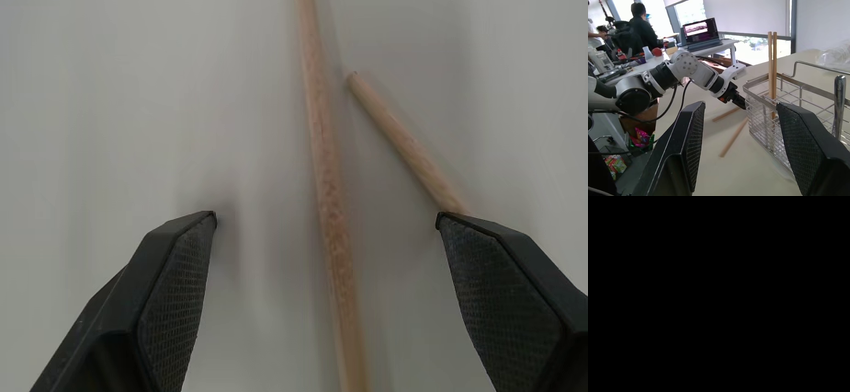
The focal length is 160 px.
**How much more distant from the viewpoint is the spot at pixel (801, 12) than the spot at pixel (676, 62), in cm?**
58.6 cm

**Which has the larger depth value, the spot at pixel (615, 135) or the laptop screen near (699, 30)?**
the laptop screen near (699, 30)

**Report the depth value at the spot at pixel (814, 88). [cm]**
24.0 cm

**At what distance from the camera does the spot at pixel (617, 100) appear, in cm?**
31.9 cm

